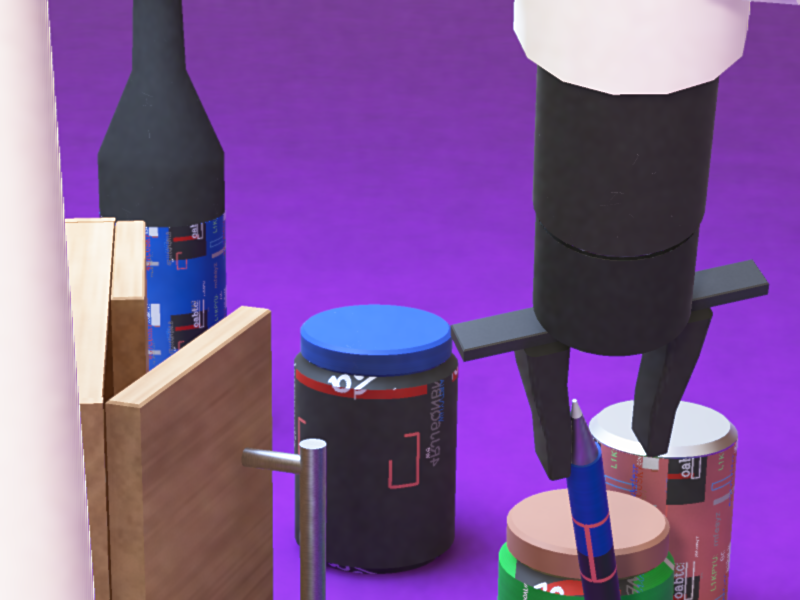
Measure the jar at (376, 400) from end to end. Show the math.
True size ~ 14.7 cm
Opposite edges: (376, 305), (376, 573)
Size in pixels = 573 - 305 = 268 px
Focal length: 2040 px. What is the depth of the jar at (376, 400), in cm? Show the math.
Depth = focal length * true size / size in pixels = 2040 * 14.7 / 268 = 111.9 cm
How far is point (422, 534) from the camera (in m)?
1.096
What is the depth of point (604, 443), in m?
0.999
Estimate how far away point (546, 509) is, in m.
0.922
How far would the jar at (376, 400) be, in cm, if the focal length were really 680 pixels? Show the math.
Depth = focal length * true size / size in pixels = 680 * 14.7 / 268 = 37.3 cm
